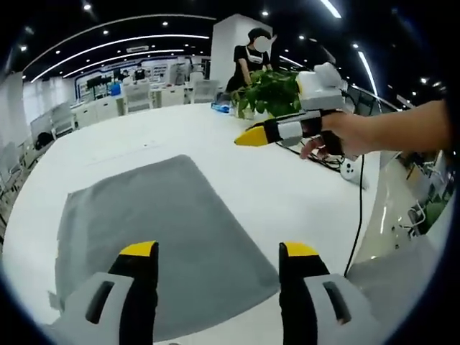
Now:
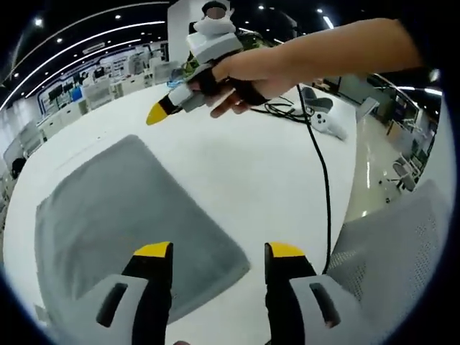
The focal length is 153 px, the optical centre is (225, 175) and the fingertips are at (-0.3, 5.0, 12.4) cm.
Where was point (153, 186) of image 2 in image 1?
[200, 207]
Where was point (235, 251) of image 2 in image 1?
[271, 273]
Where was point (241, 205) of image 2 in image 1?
[280, 237]
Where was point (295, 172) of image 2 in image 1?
[324, 216]
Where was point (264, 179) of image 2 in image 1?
[301, 218]
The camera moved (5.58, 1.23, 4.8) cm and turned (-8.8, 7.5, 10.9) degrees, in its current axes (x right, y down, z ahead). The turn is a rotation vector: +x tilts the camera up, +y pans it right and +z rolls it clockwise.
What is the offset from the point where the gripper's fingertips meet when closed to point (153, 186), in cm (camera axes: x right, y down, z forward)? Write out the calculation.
Same point in image 1: (200, 207)
Lens distortion: too large to triangulate
Depth by eye ≈ 22.5 cm
Right of the camera ≈ -11.6 cm
Down from the camera ≈ 1.7 cm
Offset = (right, down, depth) - fingertips = (-11.6, 1.7, 22.5) - (-0.3, 5.0, 12.4) = (-11.3, -3.3, 10.1) cm
If I closed now, would that point be between the fingertips? no
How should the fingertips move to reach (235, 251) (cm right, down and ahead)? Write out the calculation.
Same point in image 1: (271, 273)
Lens distortion: too large to triangulate
Depth by eye ≈ 16.1 cm
Right of the camera ≈ 1.2 cm
Down from the camera ≈ 8.7 cm
Offset = (right, down, depth) - fingertips = (1.2, 8.7, 16.1) - (-0.3, 5.0, 12.4) = (1.5, 3.7, 3.7) cm
If I closed now, would that point be between the fingertips? no
